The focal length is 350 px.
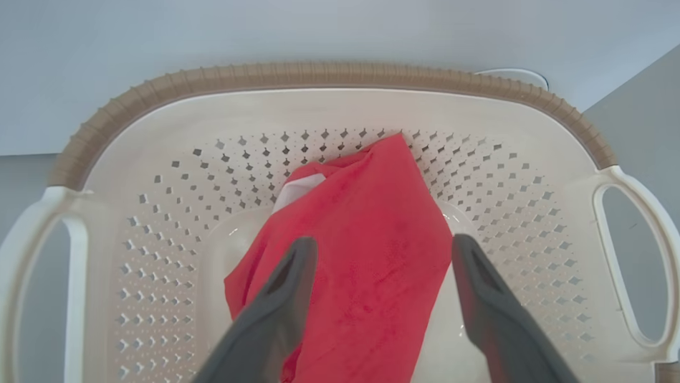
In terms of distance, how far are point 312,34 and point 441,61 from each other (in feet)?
0.271

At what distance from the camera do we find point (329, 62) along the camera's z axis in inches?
8.28

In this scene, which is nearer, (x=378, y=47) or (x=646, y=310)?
(x=378, y=47)

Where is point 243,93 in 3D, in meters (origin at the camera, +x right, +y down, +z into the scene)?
(-0.053, -0.054, 0.204)

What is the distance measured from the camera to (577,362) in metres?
0.184

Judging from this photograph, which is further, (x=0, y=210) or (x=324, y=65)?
(x=0, y=210)

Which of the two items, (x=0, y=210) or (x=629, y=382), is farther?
(x=0, y=210)

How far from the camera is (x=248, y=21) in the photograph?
0.585ft

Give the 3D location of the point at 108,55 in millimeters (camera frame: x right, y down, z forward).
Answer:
(-117, -69, 193)

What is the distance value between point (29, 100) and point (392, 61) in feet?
0.705

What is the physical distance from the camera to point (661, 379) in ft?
0.472

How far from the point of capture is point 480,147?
23.9 centimetres

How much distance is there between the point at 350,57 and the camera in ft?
0.684

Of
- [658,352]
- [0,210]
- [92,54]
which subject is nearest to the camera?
[658,352]

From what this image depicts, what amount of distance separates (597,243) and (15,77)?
0.334 m

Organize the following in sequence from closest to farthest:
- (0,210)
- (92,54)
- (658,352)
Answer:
(658,352) < (92,54) < (0,210)

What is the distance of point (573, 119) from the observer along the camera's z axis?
18.8cm

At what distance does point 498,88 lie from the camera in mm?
204

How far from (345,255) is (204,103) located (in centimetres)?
11.4

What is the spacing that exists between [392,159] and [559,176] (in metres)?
0.106

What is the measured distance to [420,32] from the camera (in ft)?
0.633

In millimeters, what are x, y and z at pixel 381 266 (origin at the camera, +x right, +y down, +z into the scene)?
(25, 45, 203)

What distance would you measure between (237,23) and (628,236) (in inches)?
18.61
